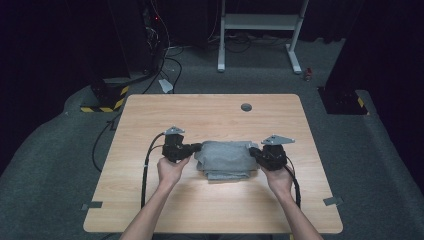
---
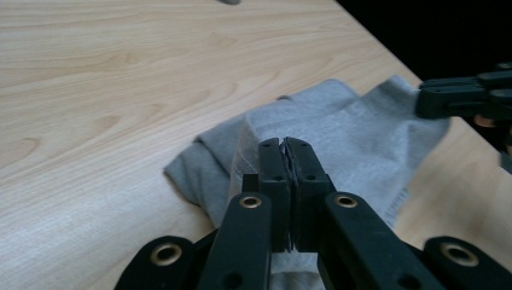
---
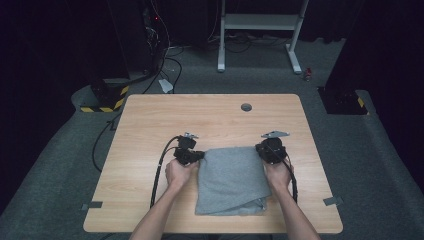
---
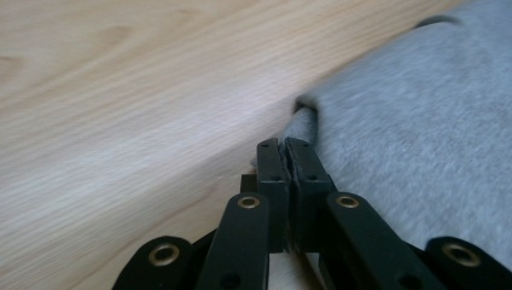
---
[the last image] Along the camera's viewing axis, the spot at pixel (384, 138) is 0.12 meters out.
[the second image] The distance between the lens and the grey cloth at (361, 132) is 0.21 meters.
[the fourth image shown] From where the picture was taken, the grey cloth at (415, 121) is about 0.13 meters away.
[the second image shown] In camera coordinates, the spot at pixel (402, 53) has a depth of 0.58 meters.
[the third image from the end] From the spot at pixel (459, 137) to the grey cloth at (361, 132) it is 0.28 meters.
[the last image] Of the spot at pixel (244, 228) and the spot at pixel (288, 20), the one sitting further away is the spot at pixel (288, 20).
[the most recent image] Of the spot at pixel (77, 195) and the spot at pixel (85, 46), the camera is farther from the spot at pixel (85, 46).
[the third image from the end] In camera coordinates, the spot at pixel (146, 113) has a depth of 0.21 meters.
